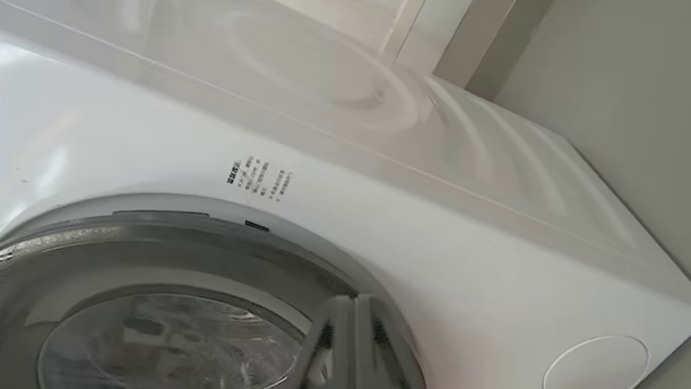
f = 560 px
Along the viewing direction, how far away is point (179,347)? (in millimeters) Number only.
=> 556
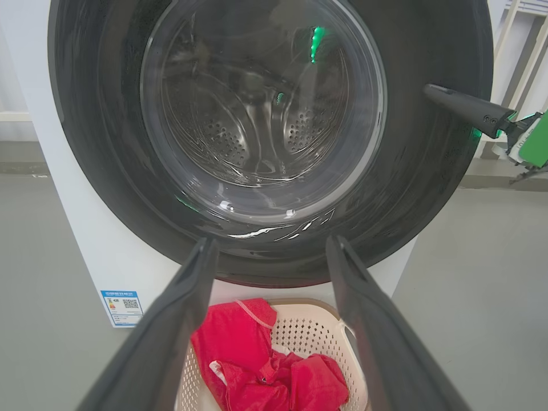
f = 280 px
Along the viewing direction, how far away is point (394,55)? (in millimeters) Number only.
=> 349
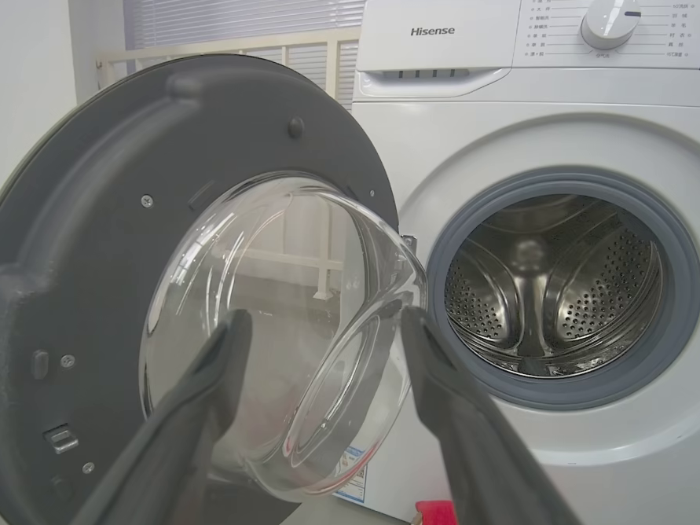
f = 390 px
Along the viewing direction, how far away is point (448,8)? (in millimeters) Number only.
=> 511
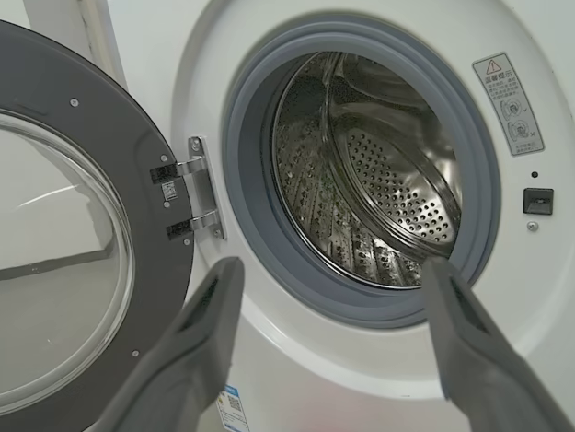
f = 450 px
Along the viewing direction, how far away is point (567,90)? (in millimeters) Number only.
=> 299
